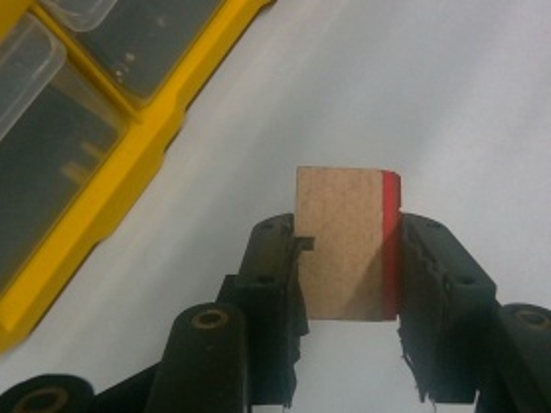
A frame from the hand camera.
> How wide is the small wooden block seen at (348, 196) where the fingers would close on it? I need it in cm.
It's about 1.7 centimeters across.
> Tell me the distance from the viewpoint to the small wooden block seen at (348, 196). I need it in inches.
It's 3.5 inches away.
